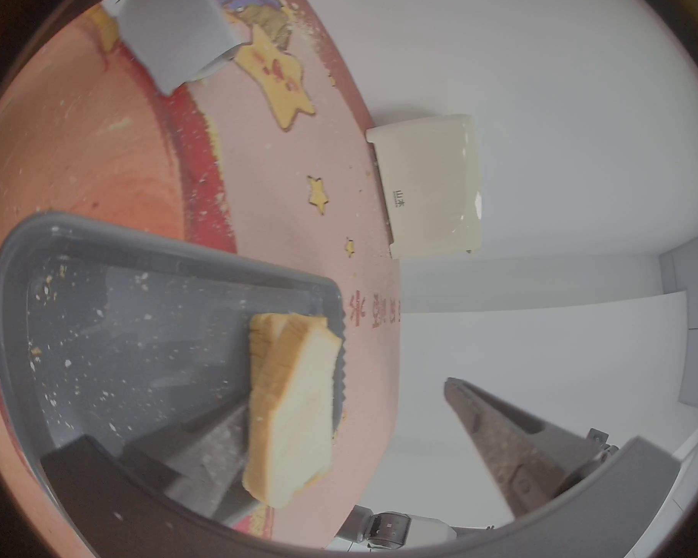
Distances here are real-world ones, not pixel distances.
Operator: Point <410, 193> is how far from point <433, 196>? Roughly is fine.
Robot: 4 cm
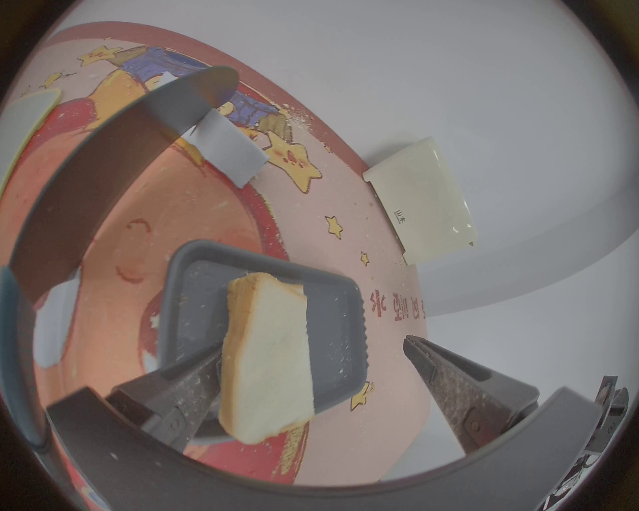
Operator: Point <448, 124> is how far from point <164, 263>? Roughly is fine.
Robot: 52 cm
